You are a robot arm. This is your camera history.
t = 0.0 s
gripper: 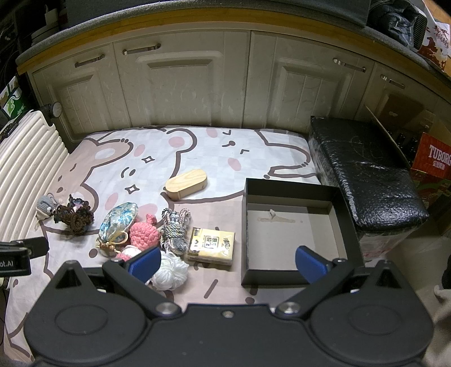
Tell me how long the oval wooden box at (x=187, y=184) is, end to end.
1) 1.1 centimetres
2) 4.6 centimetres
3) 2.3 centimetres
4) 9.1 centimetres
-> 4
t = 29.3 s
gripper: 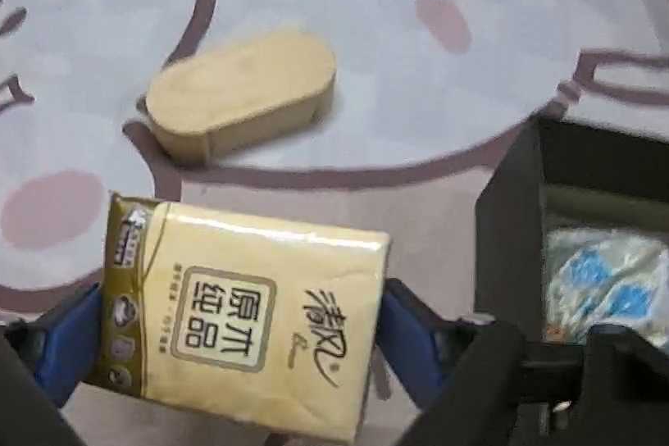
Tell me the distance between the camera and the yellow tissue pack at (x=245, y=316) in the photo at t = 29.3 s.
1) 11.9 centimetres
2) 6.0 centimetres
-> 1
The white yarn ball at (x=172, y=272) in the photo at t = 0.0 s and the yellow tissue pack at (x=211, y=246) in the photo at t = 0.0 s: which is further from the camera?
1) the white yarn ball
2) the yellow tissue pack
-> 2
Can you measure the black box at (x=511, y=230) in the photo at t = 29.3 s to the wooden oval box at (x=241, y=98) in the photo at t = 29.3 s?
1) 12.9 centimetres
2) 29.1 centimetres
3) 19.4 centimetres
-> 1
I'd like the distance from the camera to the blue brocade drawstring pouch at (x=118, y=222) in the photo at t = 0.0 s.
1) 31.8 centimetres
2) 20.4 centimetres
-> 1
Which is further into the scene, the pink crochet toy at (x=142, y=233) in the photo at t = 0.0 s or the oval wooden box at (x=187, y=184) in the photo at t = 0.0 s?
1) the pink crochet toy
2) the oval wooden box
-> 2
